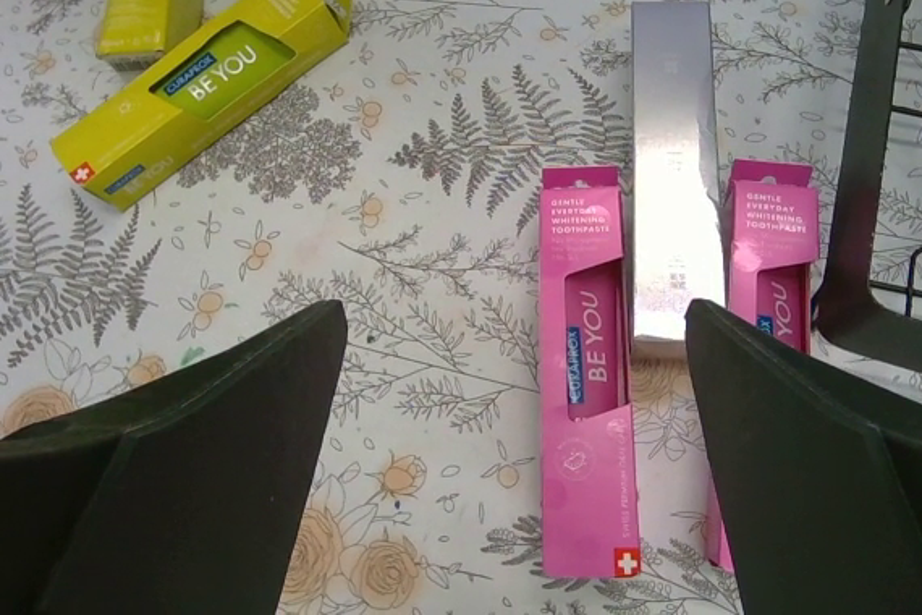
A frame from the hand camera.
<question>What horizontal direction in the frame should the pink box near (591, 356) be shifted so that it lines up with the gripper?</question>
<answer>Left.</answer>
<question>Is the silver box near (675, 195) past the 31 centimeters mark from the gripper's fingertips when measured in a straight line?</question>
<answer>No.</answer>
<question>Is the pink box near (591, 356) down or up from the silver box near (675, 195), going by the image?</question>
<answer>Down.</answer>
